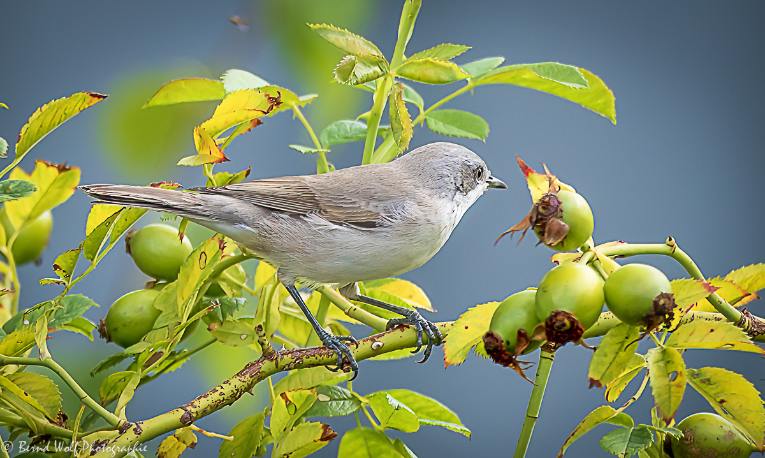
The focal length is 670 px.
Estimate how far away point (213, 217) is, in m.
0.21
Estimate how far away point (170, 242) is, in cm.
19.0
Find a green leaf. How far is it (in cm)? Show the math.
Position in the image: (556, 87)
Edge pixels: (475, 79), (614, 99)
Size in pixels = √((614 − 475)² + (99 − 79)²) = 140 px
Physical size ≈ 3.7 cm
Distance from the camera = focal length × physical size ÷ size in pixels = 670 × 3.7 ÷ 140 = 17.7 cm
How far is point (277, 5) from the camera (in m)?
0.24
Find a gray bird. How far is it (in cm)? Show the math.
Position in the image: (336, 222)
Edge pixels: (88, 194), (505, 185)
Size in pixels = √((505 − 88)² + (194 − 185)²) = 417 px
Physical size ≈ 13.4 cm
Distance from the camera = focal length × physical size ÷ size in pixels = 670 × 13.4 ÷ 417 = 21.5 cm
